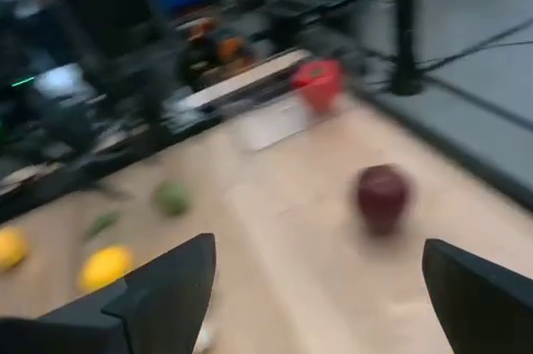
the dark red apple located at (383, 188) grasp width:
5.7 cm
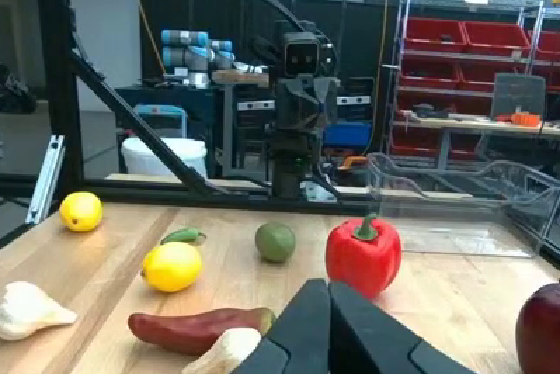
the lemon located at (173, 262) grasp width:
5.9 cm
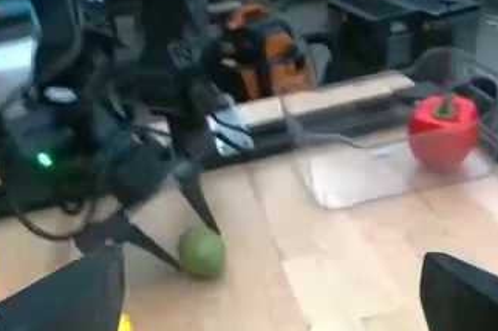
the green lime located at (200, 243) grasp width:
4.9 cm
